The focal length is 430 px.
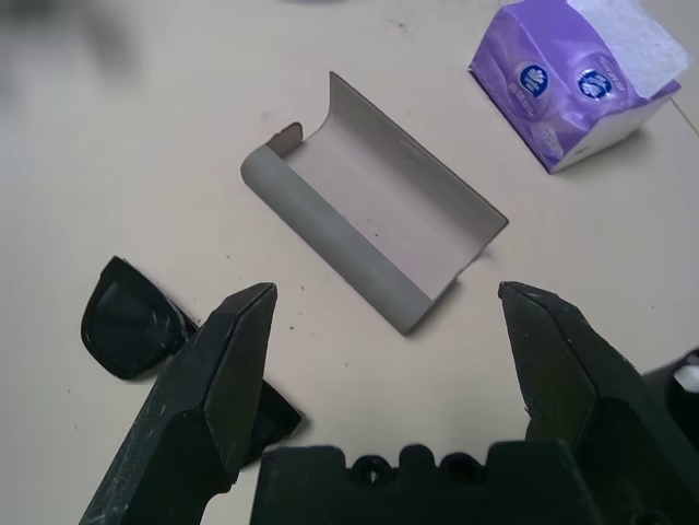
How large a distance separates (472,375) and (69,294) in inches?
9.55

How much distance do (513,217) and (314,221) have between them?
5.96 inches

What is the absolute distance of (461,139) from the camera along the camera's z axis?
0.339 m

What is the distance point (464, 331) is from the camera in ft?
0.899

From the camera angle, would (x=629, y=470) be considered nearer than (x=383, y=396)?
Yes

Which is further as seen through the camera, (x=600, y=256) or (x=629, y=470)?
(x=600, y=256)

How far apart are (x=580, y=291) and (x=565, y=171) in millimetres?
103

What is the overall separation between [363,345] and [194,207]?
0.460 ft

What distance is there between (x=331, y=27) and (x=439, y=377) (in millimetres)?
300

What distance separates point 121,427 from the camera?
0.223 meters

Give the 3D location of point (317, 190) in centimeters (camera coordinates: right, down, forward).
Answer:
(-1.9, -4.9, 29.7)

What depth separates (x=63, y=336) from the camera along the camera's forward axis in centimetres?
23.6

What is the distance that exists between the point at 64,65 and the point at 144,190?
125 millimetres

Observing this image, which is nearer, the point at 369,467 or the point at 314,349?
the point at 369,467

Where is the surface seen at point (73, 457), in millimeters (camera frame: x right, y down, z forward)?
(-136, 99, 214)

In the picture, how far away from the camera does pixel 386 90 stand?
1.142ft

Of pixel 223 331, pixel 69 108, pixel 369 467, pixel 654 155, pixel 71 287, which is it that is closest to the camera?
pixel 369 467

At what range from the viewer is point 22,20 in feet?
1.049

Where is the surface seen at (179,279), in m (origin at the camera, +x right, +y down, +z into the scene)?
(-0.100, 0.011, 0.259)

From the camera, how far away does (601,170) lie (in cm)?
34.7

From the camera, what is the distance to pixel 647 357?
11.22 inches

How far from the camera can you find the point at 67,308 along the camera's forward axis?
242 mm

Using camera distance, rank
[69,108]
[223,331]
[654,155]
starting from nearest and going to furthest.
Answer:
[223,331], [69,108], [654,155]
